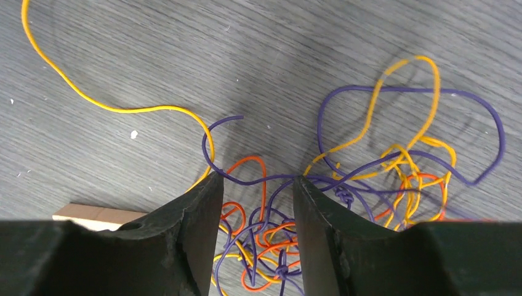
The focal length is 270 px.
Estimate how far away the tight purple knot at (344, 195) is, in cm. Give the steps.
True span ~ 1.3 cm
Opposite edges: (336, 187), (351, 203)
Span in pixels = sqrt((351 - 336)**2 + (203 - 187)**2) = 22 px
Depth = focal length * true span / span in pixels = 270 * 1.3 / 22 = 16.0 cm
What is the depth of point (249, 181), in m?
0.16
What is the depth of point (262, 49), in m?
0.13
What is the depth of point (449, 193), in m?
0.14
